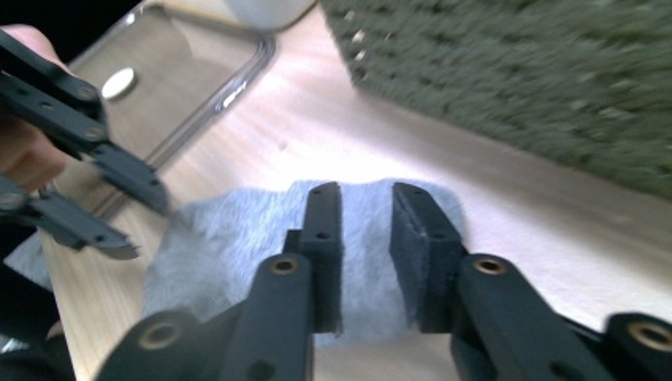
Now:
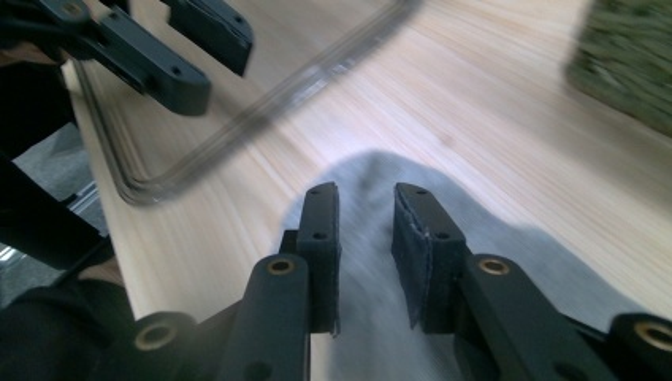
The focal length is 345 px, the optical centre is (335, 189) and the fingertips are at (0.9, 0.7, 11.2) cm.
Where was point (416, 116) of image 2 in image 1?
[265, 134]
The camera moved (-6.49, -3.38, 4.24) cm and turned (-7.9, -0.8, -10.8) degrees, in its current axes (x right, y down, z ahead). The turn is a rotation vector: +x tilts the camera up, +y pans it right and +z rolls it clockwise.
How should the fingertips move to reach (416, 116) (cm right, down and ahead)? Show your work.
Match in image 1: (265, 134)
Lens distortion: small
Without the rotation = (265, 134) rotated by (7.9, 0.8, 10.8) degrees = (284, 72)
Shift in x = 284 - 416 = -132 px
Pixels from centre = 284 - 335 = -51 px
Depth = (focal length * move right - pixels from centre * move ahead) / shift = (345 * (-6.49) - (-51) * 4.24) / (-132) = (-2239.05 - (-216.24)) / (-132) = -2022.81 / (-132) = 15.3 cm
Right of the camera = (x - centre x) * depth / focal length = (416 - 335) * 15.3 / 345 = 3.6 cm
Down from the camera = (y - centre y) * depth / focal length = (116 - 189) * 15.3 / 345 = -3.2 cm
Offset = (right, down, depth) - fingertips = (3.6, -3.2, 15.3) - (0.9, 0.7, 11.2) = (2.7, -3.9, 4.1) cm
If I closed now, would that point be between the fingertips? no
